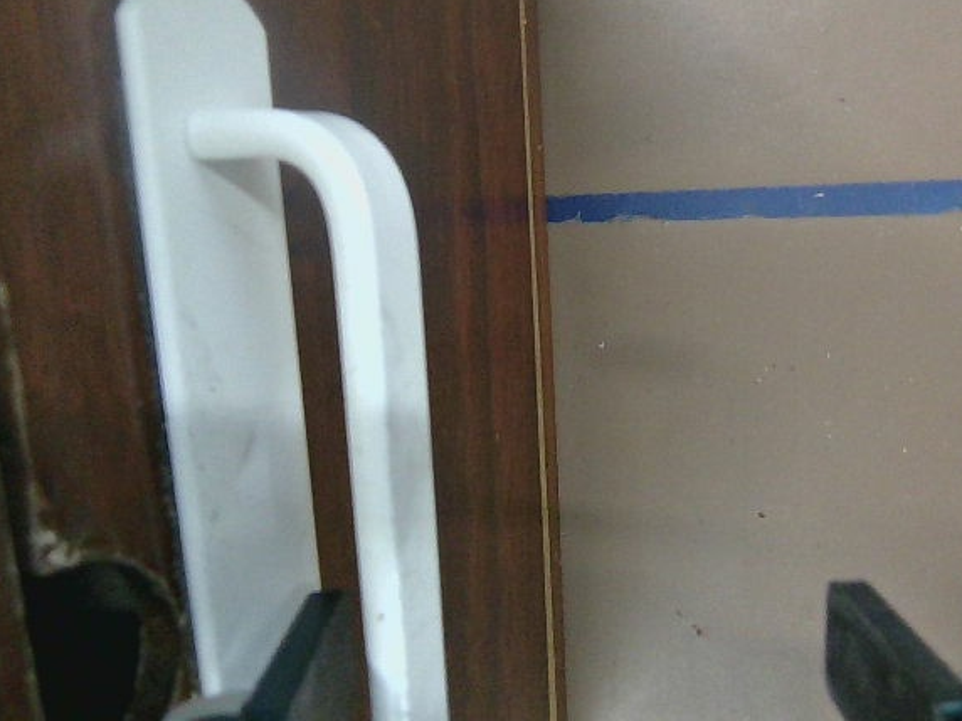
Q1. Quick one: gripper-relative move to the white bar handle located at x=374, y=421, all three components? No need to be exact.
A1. left by 33 mm, up by 48 mm, back by 44 mm

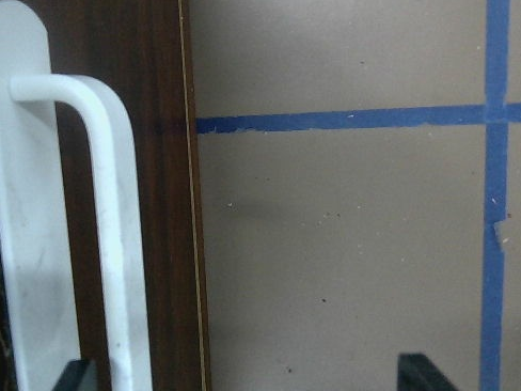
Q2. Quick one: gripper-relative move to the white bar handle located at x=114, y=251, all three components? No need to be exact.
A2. left by 37 mm, up by 43 mm, back by 22 mm

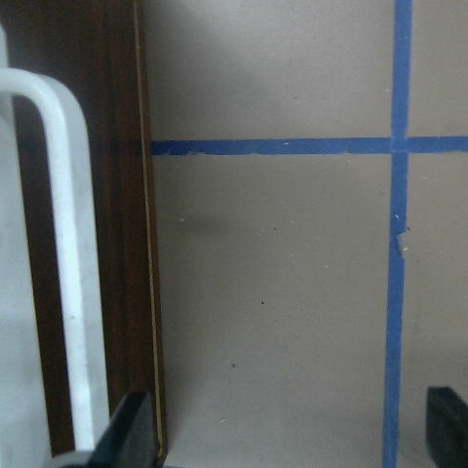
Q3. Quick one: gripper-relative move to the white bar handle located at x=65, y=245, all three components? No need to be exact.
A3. left by 69 mm, up by 57 mm, back by 17 mm

